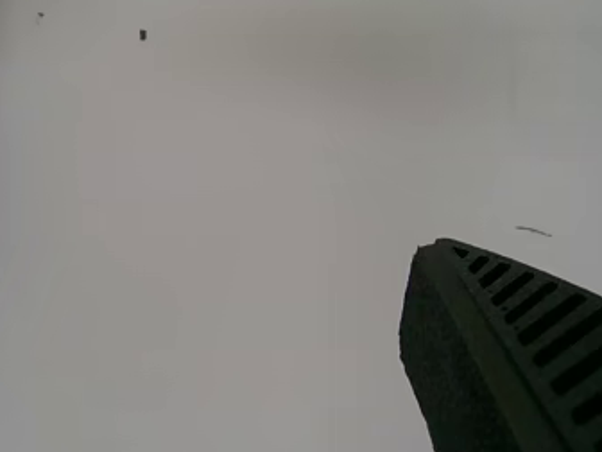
camera-to-pixel x=61, y=180 distance (millimetres)	365
pixel x=251, y=377 distance from lens (millimetres)	381
depth to pixel x=343, y=198 (millimetres)	411
true distance pixel x=282, y=86 to pixel x=343, y=198 (millimetres)	74
d(pixel x=371, y=379, pixel x=355, y=379) (millimetres)	9
viewer distance to pixel x=371, y=379 (millimetres)	400
